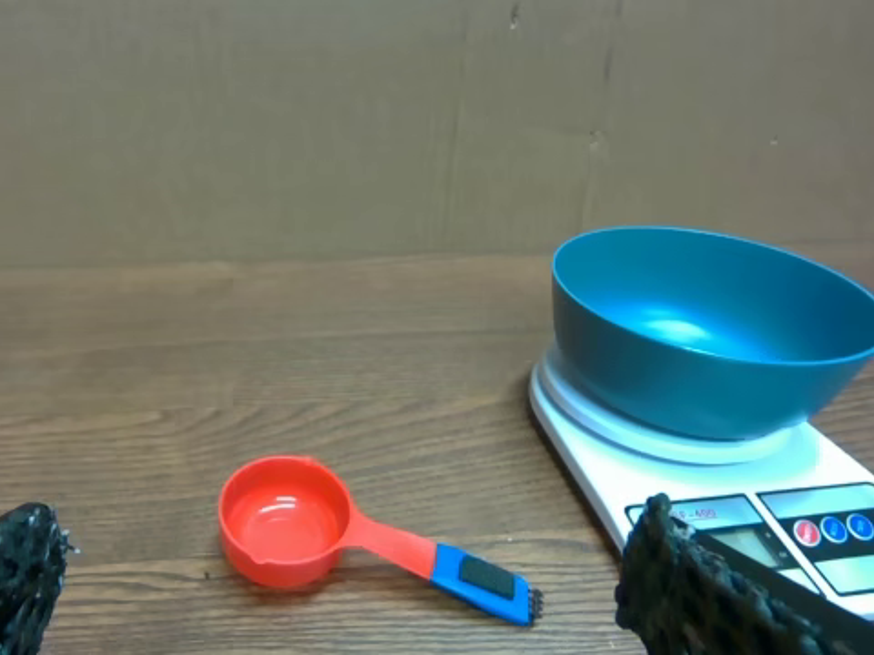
what is distance of the scoop at (295, 543) to the camera
Answer:
about 11.3 in
If I want the jaws centered on the scoop at (295, 543) vertically in the wrist view, how far up or down do I go?
Answer:
down 5.9 in
Say whether the scoop at (295, 543) is left of the gripper. Reply YES or NO.
Answer:
YES
